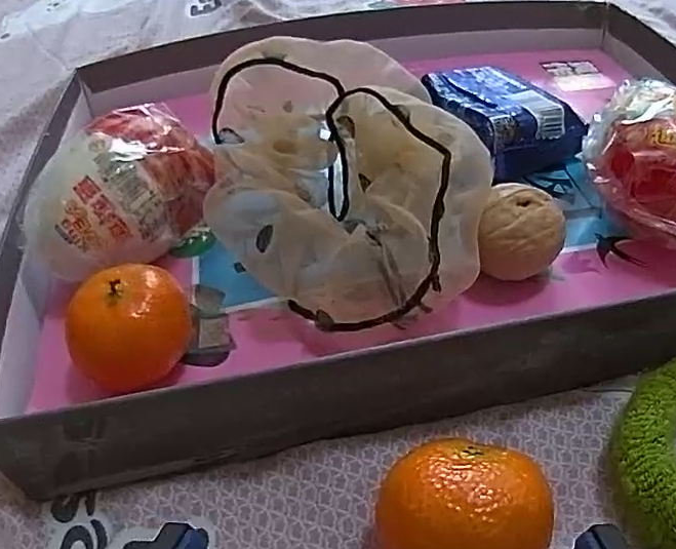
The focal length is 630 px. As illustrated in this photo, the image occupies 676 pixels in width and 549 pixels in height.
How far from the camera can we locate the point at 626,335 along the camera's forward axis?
160mm

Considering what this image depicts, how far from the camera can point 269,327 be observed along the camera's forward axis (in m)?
0.197

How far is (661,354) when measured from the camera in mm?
168

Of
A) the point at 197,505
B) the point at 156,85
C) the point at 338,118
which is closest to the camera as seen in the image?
the point at 197,505

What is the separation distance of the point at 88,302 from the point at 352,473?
0.088 meters

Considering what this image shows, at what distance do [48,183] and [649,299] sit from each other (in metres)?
0.189

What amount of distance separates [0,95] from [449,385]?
1.102ft

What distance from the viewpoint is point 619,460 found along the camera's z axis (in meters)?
0.137

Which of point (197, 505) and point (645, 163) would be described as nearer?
point (197, 505)

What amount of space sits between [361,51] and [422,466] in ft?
0.470

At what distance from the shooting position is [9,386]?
0.173 meters

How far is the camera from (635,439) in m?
0.135

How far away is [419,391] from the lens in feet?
0.522

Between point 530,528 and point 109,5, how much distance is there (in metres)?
0.456

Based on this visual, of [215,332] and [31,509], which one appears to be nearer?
[31,509]

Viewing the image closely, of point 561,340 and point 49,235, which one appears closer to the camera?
point 561,340

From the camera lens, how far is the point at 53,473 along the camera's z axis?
15.7 cm

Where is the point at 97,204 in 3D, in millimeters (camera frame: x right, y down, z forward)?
(-77, -24, 193)

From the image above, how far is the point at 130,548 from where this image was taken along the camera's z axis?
0.147 m

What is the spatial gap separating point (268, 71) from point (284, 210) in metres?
0.053

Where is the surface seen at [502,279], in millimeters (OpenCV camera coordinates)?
(51, 1, 193)

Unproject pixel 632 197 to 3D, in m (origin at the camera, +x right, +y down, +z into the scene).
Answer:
(0.096, -0.028, 0.192)

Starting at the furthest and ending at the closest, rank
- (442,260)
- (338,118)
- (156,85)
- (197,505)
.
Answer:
(156,85) → (338,118) → (442,260) → (197,505)
